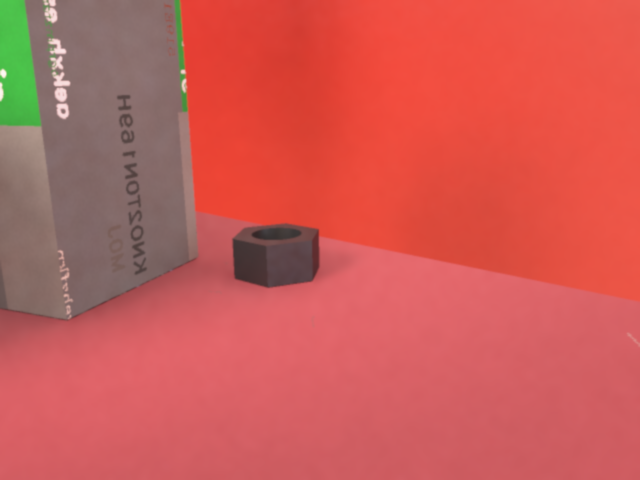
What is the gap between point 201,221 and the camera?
278mm

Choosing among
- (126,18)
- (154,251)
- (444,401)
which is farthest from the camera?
(154,251)

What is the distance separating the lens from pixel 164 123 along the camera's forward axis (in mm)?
196

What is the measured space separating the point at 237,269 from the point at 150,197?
36 millimetres

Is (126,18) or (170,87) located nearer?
(126,18)

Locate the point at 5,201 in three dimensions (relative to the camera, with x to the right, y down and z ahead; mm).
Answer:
(-84, -10, 163)

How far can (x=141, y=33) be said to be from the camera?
18.2cm

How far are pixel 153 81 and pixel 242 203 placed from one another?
1.549ft

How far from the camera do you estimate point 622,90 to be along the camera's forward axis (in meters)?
0.392

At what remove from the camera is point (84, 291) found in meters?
0.170

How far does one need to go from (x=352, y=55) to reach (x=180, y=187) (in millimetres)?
356

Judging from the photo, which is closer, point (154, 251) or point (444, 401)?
point (444, 401)

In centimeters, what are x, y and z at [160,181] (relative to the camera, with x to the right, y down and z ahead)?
(-5.1, -1.9, 19.7)

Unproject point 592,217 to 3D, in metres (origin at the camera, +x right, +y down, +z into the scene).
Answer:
(0.188, -0.016, 0.421)

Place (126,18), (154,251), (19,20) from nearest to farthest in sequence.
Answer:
(19,20) < (126,18) < (154,251)

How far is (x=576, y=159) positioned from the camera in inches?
16.54

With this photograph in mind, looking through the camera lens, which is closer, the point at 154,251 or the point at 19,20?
the point at 19,20

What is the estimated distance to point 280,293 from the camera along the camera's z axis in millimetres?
184

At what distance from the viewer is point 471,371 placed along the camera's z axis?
13.4 cm

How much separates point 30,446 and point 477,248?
16.37 inches

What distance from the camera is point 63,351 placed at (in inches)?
5.79

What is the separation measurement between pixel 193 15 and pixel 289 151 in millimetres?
192

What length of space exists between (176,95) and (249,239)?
54mm
